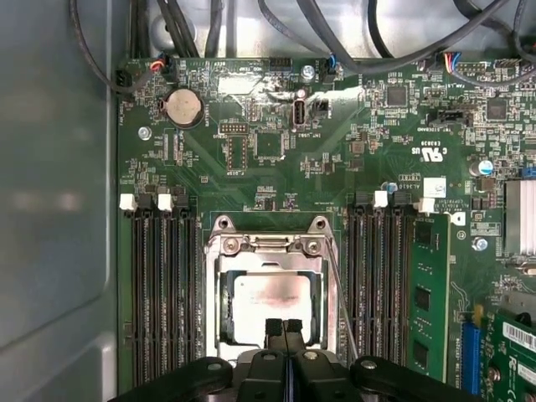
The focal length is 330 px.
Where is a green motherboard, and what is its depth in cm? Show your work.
Pixel: (404, 157)
Endpoints: (118, 225), (505, 225)
Apparent size = 505 - 118 = 387 px
True size ≈ 22.5 cm
Distance = focal length * true size / apparent size = 330 * 22.5 / 387 = 19.2 cm
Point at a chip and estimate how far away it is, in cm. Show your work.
Pixel: (497, 105)
Endpoints: (497, 98), (497, 120)
Apparent size = 120 - 98 = 22 px
True size ≈ 1.3 cm
Distance = focal length * true size / apparent size = 330 * 1.3 / 22 = 19.5 cm
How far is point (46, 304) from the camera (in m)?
0.137
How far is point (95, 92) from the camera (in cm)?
17.4
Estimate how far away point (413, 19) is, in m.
0.204
